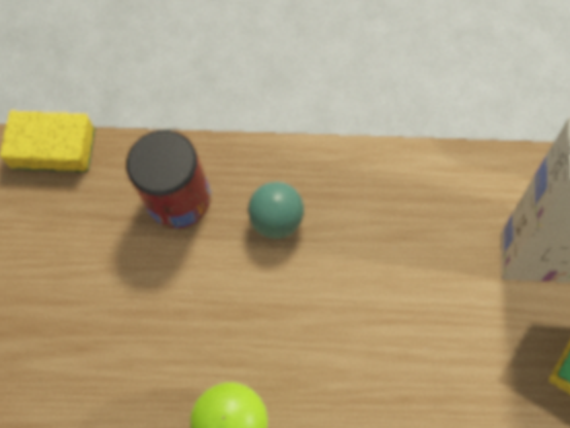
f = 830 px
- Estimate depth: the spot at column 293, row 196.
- Close to 89.3 cm.
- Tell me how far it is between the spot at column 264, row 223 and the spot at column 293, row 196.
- Close to 4.2 cm.
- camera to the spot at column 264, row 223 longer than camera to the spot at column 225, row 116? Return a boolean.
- false
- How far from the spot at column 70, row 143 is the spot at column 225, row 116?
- I get 109.7 cm.
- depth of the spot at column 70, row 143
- The camera is 94.8 cm from the spot at column 70, row 143.
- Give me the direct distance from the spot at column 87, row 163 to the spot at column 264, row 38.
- That's roughly 120.7 cm.
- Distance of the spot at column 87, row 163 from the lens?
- Approximately 96.9 cm.
